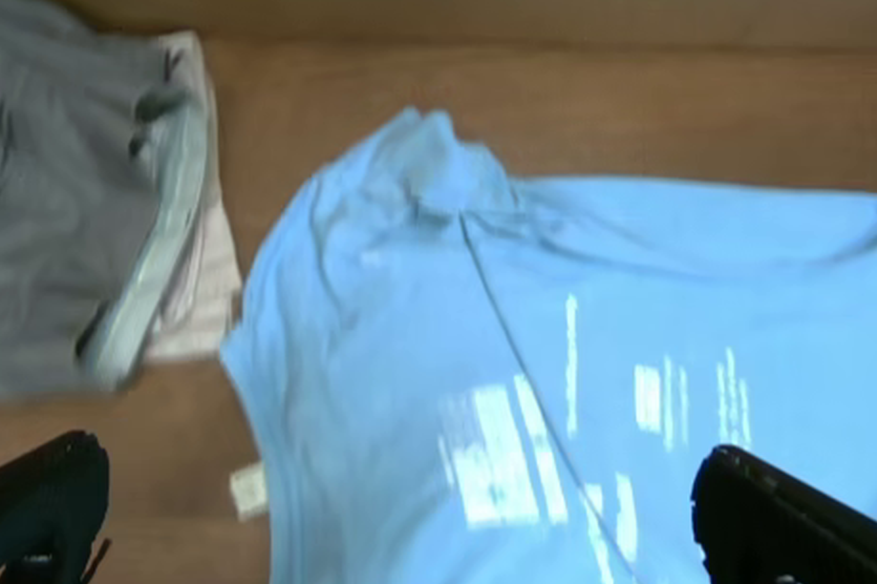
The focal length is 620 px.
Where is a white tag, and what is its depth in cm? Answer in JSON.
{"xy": [247, 481], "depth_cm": 42.8}
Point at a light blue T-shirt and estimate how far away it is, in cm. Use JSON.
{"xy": [511, 340], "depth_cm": 46.6}
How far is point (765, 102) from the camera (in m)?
0.53
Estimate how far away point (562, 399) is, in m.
0.46
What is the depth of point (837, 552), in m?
0.07
